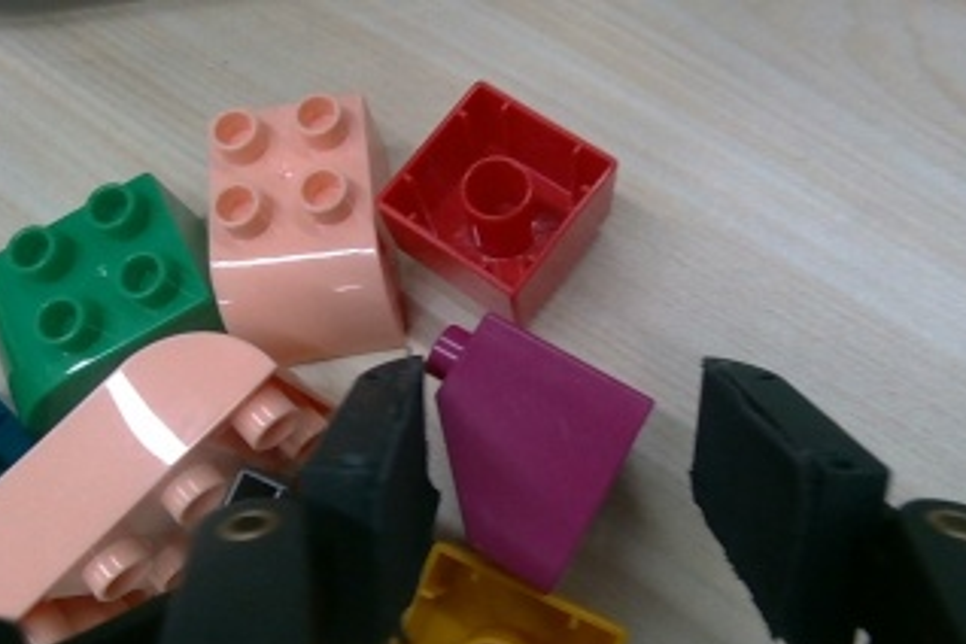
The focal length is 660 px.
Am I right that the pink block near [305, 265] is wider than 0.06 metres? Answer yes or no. No.
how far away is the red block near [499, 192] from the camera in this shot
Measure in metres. Around 0.129 metres.
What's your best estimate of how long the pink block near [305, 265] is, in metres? Around 0.049 metres.
